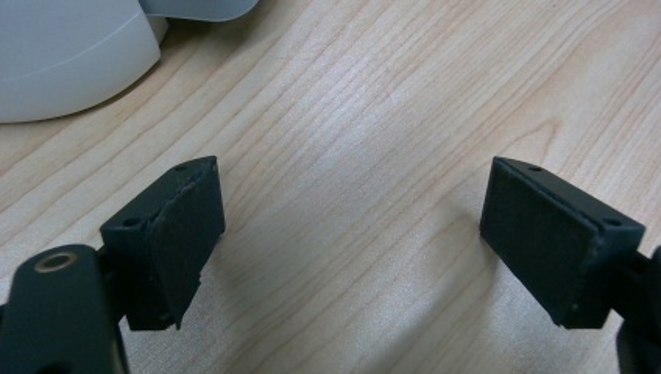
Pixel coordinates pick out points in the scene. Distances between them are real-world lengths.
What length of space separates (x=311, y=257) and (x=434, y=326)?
3.9 centimetres

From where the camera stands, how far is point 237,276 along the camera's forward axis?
0.096 metres

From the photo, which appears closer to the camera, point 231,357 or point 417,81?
point 231,357

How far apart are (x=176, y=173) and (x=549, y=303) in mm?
90

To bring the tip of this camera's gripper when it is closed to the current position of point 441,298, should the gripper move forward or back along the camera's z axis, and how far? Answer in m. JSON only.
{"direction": "back", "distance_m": 0.018}

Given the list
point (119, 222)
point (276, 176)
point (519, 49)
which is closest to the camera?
point (119, 222)

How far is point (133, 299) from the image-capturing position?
6.5cm

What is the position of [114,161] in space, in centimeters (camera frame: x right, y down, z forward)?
(-7.0, -0.8, 11.0)

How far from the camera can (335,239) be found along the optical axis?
10.1 centimetres

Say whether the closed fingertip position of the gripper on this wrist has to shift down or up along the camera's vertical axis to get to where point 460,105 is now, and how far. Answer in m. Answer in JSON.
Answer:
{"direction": "up", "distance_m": 0.036}

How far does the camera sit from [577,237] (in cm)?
6.5

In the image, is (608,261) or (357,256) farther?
(357,256)

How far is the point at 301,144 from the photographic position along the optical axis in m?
0.114

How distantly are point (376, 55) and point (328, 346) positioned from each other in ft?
0.339

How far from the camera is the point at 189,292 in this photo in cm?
7.5

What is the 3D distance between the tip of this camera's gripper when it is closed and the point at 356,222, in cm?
1.0

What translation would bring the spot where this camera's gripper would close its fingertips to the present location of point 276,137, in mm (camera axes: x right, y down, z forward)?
(-28, -23, 2)

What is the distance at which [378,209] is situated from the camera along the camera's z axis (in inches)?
4.13

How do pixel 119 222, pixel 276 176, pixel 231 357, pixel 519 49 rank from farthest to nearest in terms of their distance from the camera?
pixel 519 49, pixel 276 176, pixel 231 357, pixel 119 222

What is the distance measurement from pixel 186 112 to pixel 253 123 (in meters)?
0.024

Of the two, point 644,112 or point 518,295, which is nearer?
point 518,295

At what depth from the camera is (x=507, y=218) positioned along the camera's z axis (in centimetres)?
8.5

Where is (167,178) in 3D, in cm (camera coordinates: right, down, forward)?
(-3.9, -0.2, 8.0)

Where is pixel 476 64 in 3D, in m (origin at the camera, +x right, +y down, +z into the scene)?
(0.057, -0.047, 0.129)

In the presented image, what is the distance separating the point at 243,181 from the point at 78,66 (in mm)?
60

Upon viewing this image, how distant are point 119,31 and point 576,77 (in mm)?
161

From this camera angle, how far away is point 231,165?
4.33 inches
